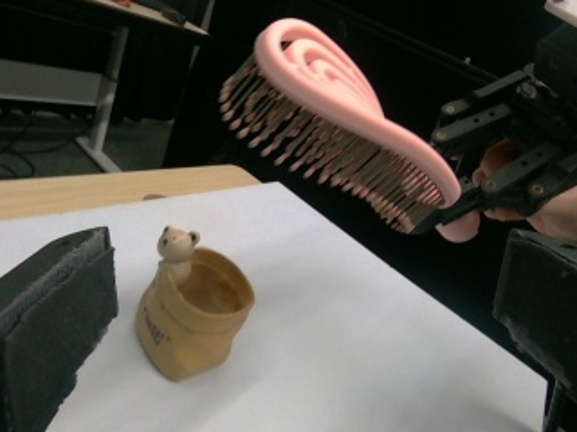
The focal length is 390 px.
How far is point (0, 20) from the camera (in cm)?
136.1
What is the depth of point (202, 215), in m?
0.517
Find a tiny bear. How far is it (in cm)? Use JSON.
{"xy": [175, 245], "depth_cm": 28.1}
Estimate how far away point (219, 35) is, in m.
1.526
